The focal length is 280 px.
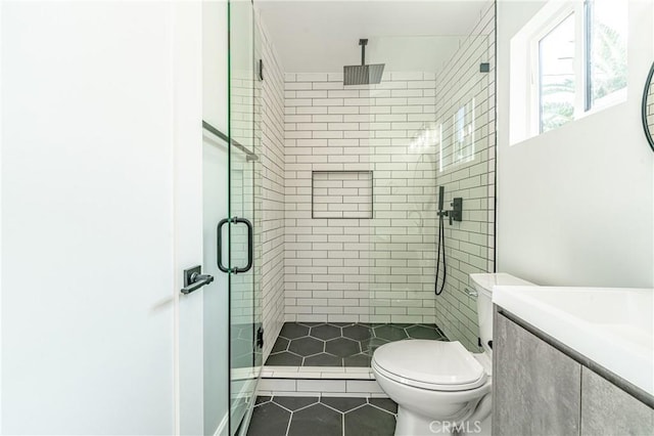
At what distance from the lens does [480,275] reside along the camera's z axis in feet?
5.00

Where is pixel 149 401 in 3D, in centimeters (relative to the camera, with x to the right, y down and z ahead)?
(-45, 47, 71)

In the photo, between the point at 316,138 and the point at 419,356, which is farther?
the point at 316,138

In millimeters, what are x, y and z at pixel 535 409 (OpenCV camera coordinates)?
(495, 453, 658)

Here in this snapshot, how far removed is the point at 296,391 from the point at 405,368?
2.83 feet

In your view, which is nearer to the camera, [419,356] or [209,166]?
[209,166]

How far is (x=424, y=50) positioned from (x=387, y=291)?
1.78 metres

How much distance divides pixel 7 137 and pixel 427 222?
2032 mm

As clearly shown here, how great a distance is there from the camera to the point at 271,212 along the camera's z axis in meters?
2.28

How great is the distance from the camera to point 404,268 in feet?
6.91

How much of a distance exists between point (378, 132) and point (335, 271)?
1.39 metres

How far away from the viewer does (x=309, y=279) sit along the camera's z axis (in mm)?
2801

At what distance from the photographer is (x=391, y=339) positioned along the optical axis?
2.01m

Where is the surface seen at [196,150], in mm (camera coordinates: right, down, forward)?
(-429, -220, 915)

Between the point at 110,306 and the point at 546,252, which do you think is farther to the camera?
the point at 546,252

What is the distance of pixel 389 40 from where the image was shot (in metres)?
2.02

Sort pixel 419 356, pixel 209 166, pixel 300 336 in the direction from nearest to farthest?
pixel 209 166, pixel 419 356, pixel 300 336

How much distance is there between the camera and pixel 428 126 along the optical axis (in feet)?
6.64

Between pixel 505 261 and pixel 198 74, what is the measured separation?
1750mm

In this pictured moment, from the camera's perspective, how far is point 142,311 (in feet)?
2.23

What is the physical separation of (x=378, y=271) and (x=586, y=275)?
1279 millimetres

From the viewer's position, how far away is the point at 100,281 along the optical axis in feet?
1.88

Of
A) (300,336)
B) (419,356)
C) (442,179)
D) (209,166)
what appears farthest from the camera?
(300,336)
